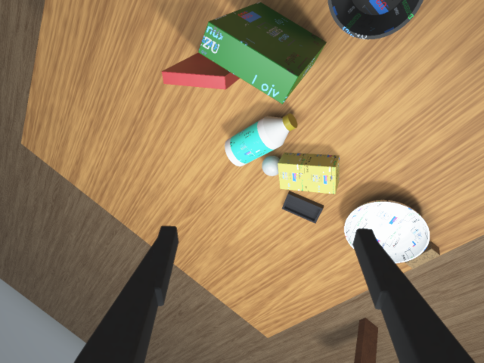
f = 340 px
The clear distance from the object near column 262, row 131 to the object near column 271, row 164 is 1.3 centimeters.
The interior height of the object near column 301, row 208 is 0.8 centimeters.
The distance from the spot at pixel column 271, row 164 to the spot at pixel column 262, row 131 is 8.4 centimeters.
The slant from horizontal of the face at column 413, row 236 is 41°.
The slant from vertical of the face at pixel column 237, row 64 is 90°.
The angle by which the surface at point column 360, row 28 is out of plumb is 10°.
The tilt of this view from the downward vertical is 40°.
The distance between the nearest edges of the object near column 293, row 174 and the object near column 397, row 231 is 5.2 centimeters.
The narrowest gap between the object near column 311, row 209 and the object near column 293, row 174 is 3.5 centimeters.
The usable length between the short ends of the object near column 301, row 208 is 7.3 centimeters.
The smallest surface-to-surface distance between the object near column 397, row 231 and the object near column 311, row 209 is 5.7 centimeters.
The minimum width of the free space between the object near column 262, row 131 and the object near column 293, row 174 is 2.5 centimeters.
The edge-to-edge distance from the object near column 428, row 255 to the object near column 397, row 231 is 1.9 centimeters.
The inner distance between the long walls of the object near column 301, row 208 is 3.8 centimeters.
